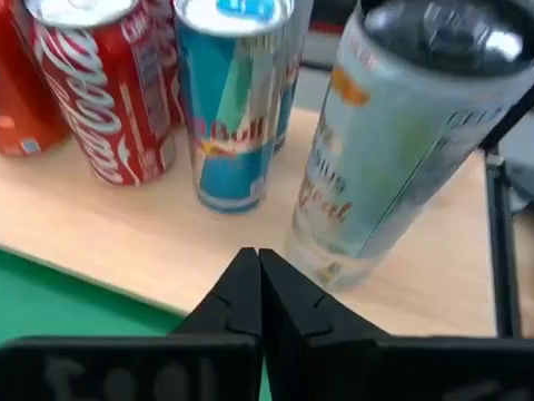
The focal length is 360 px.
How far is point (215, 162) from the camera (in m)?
0.20
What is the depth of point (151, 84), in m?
0.20
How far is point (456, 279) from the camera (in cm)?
21.8
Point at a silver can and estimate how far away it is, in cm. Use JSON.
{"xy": [405, 124], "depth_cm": 10.6}
